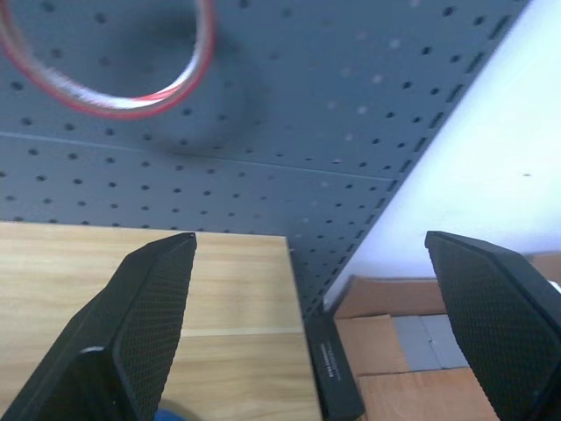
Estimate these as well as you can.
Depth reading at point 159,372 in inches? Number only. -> 2.9
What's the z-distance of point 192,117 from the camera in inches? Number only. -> 9.5
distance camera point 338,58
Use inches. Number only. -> 8.7
